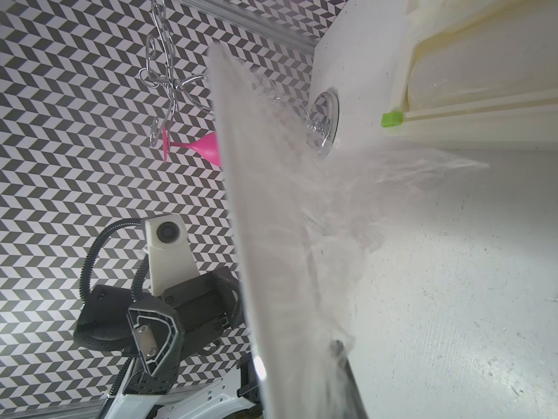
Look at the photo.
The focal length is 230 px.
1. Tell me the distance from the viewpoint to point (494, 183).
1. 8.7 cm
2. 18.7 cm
2
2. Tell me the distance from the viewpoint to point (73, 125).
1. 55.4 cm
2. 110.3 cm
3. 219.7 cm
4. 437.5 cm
1
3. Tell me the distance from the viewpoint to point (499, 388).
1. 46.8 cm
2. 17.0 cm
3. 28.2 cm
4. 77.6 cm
2
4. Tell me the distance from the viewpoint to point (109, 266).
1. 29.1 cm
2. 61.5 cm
2
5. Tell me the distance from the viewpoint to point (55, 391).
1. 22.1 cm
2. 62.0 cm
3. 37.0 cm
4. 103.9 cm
2
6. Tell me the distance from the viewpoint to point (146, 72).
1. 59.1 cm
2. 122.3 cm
1
